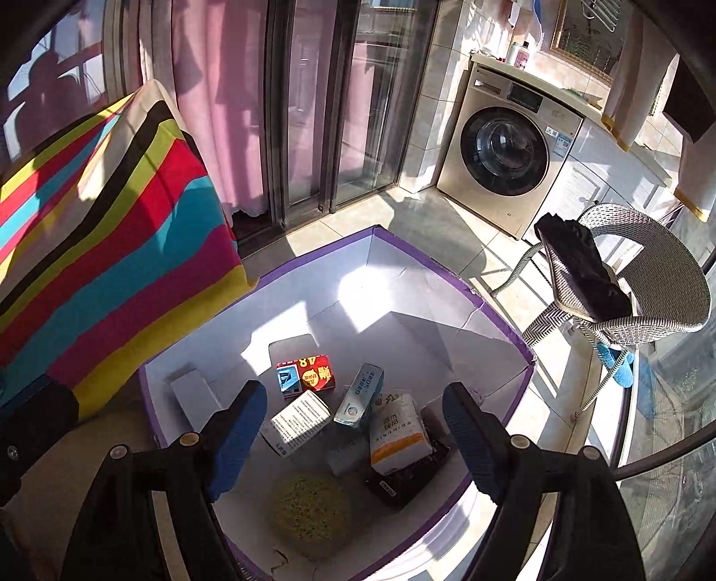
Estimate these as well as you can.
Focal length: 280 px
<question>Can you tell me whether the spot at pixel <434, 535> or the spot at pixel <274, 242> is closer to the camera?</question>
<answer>spot at pixel <434, 535></answer>
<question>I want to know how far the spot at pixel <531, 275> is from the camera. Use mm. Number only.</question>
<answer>1198</answer>
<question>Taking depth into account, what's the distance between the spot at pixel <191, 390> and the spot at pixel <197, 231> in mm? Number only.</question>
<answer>149</answer>
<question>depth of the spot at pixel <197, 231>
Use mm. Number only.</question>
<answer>214</answer>
